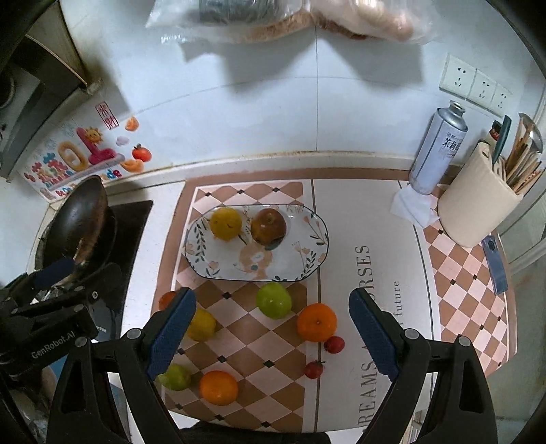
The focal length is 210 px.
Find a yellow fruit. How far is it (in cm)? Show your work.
Pixel: (226, 222)
Edge pixels: (216, 209), (235, 237)
Size in the image = √((235 - 216)² + (237 - 209)²) = 34 px
True size ≈ 6.4 cm
Depth = focal length × true size / size in the image = 210 × 6.4 / 34 = 39.5 cm
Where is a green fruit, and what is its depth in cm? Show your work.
Pixel: (273, 301)
Edge pixels: (262, 286), (285, 315)
Size in the image = √((285 - 262)² + (315 - 286)²) = 37 px
True size ≈ 5.9 cm
Depth = focal length × true size / size in the image = 210 × 5.9 / 37 = 33.5 cm
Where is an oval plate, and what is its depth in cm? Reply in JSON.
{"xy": [238, 259], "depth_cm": 40.0}
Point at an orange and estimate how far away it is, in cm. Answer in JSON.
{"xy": [317, 321], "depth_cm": 29.1}
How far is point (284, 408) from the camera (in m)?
0.262
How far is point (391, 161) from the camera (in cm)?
45.4
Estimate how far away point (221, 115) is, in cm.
38.4
